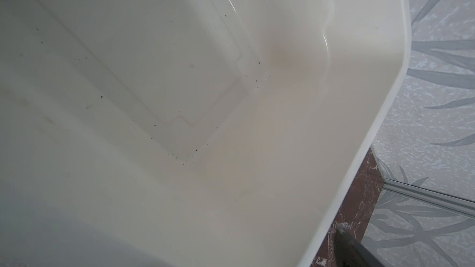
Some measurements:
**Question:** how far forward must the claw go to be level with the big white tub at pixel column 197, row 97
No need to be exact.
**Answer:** 16 centimeters

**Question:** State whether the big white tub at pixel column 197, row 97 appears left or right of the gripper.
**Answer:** left

